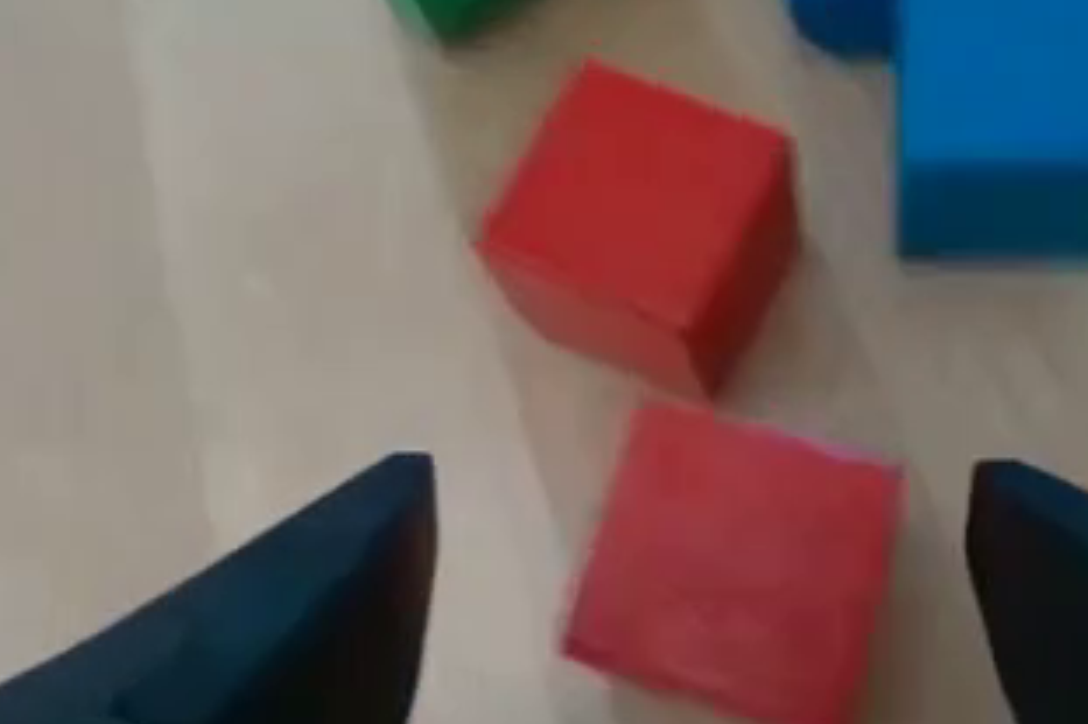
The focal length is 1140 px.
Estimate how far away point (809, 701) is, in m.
0.112
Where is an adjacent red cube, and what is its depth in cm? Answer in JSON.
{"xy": [645, 225], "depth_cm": 13.5}
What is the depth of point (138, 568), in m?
0.162
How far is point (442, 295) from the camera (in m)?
0.169
